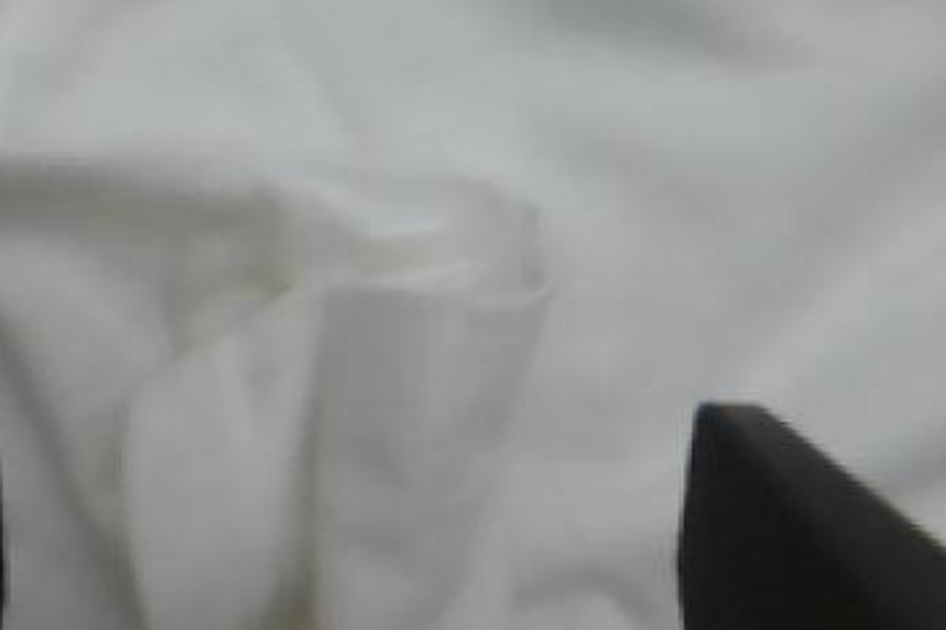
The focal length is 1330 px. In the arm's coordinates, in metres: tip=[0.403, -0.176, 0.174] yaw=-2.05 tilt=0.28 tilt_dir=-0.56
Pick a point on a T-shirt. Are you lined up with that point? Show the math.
T-shirt: pixel (377, 298)
Spot straight below the gripper: (335, 314)
Offset right in the picture ≈ 0.006 m
Offset up in the picture ≈ 0.003 m
Picture right, in the arm's axes = (cos(yaw), sin(yaw)) = (cos(-2.05), sin(-2.05)) = (-0.461, -0.887)
Picture up, in the arm's axes = (-sin(yaw), cos(yaw)) = (0.887, -0.461)
Move = offset right · picture right + offset up · picture up = 0.006 · (-0.461, -0.887) + 0.003 · (0.887, -0.461) = (0.000, -0.007) m
Target = tip + move = (0.403, -0.176) + (0.000, -0.007) = (0.403, -0.183) m
Length of the move = √(0.000² + (-0.007)²) = 0.007 m
Lined up (within 0.02 m)? 0.007 < 0.02, so yes
